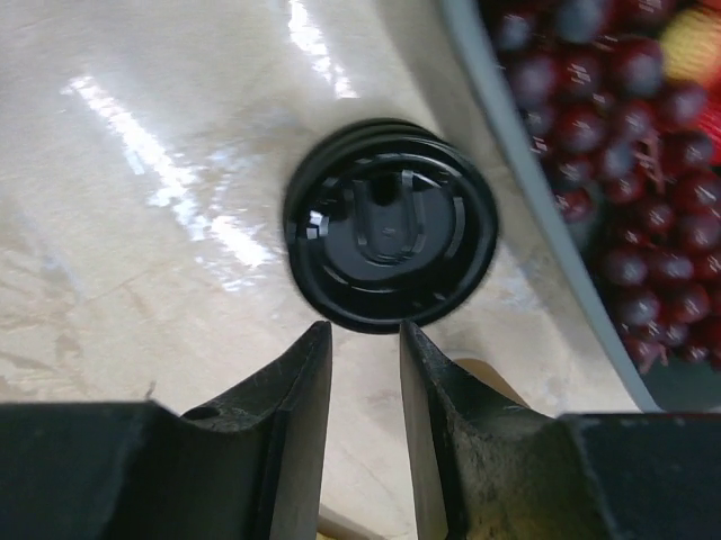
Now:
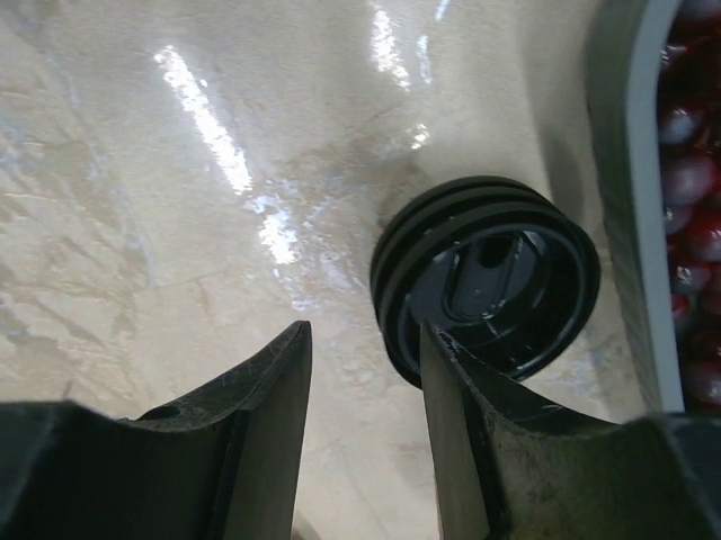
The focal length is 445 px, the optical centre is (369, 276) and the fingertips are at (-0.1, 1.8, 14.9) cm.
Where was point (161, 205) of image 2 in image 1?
[67, 219]
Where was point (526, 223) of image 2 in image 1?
[401, 153]
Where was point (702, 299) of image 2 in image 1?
[601, 192]
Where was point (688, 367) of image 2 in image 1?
[605, 257]
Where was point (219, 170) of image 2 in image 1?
[112, 173]
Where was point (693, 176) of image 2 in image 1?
[536, 74]
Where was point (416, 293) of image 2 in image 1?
[330, 245]
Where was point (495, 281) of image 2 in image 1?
[399, 217]
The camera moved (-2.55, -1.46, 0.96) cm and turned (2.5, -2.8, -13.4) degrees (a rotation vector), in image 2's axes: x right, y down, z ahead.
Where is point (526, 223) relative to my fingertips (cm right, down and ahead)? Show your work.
Match in image 1: (401, 153)
Lens distortion: small
Without the rotation = (401, 153) rotated by (-2.5, 2.8, 13.4) degrees = (448, 186)
Shift in x = 448 - 526 = -78 px
Pixels from centre = 448 - 369 = 79 px
Depth = (focal length × move right - pixels from centre × move ahead) / shift = (445 × (-2.55) - 79 × 0.96) / (-78) = (-1134.75 - 75.84) / (-78) = -1210.59 / (-78) = 15.5 cm
Right of the camera = (x - centre x) × depth / focal length = (526 - 369) × 15.5 / 445 = 5.5 cm
Down from the camera = (y - centre y) × depth / focal length = (223 - 276) × 15.5 / 445 = -1.8 cm
Offset = (right, down, depth) - fingertips = (5.5, -1.8, 15.5) - (-0.1, 1.8, 14.9) = (5.6, -3.6, 0.6) cm
Between the fingers? no
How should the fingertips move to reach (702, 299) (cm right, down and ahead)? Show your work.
Match in image 1: (601, 192)
Lens distortion: small
Without the rotation = (601, 192) rotated by (-2.5, 2.8, 13.4) degrees = (639, 269)
Shift in x = 639 - 702 = -63 px
Pixels from centre = 639 - 369 = 270 px
Depth = (focal length × move right - pixels from centre × move ahead) / shift = (445 × (-2.55) - 270 × 0.96) / (-63) = (-1134.75 - 259.2) / (-63) = -1393.95 / (-63) = 22.1 cm
Right of the camera ≈ 16.8 cm
Down from the camera ≈ 1.2 cm
Offset = (right, down, depth) - fingertips = (16.8, 1.2, 22.1) - (-0.1, 1.8, 14.9) = (16.9, -0.6, 7.2) cm
Between the fingers? no
